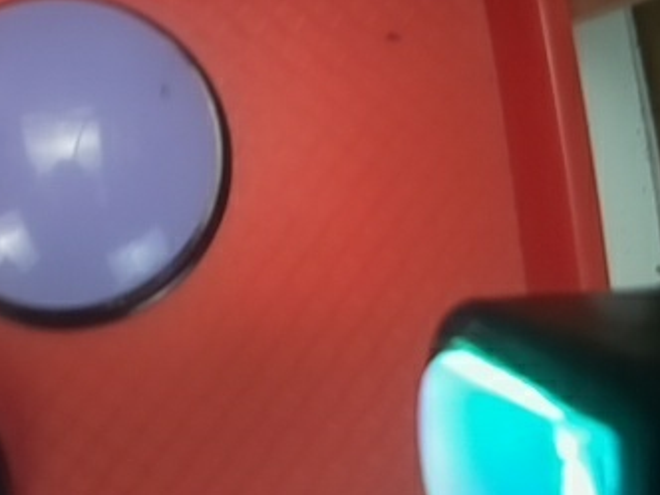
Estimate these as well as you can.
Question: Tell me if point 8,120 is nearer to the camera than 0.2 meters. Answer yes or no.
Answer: Yes.

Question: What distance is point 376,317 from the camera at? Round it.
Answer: About 0.20 meters.

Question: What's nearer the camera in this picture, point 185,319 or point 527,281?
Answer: Point 185,319.

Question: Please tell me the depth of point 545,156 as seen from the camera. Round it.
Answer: About 0.20 meters.

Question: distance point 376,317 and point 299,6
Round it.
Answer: About 0.09 meters.

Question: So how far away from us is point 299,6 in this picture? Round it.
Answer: About 0.19 meters.

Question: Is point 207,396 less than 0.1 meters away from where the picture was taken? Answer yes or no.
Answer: No.

